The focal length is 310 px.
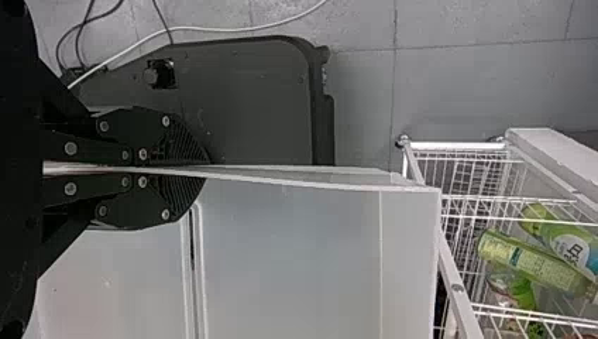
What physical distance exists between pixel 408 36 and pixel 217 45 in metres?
0.52

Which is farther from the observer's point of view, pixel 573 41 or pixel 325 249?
pixel 573 41

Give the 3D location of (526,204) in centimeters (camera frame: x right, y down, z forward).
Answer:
(39.1, 6.2, 52.1)

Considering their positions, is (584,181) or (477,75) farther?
(477,75)

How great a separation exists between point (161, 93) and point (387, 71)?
0.60m

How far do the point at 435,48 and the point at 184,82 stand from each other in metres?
0.65

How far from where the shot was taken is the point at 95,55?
106.7cm

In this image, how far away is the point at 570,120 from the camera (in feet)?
2.67

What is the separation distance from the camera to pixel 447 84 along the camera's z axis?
2.782 ft

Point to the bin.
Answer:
(339,184)

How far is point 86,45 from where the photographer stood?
1059 millimetres

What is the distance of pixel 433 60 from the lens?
2.737 ft

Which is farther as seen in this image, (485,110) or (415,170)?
(485,110)

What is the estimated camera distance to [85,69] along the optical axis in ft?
3.58

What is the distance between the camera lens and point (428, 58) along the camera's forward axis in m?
0.84

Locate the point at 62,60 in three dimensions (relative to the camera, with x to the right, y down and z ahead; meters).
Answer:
(-0.861, -0.394, 1.104)

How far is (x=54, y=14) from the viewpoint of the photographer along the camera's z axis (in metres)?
1.04

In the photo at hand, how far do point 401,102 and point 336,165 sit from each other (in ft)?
0.92
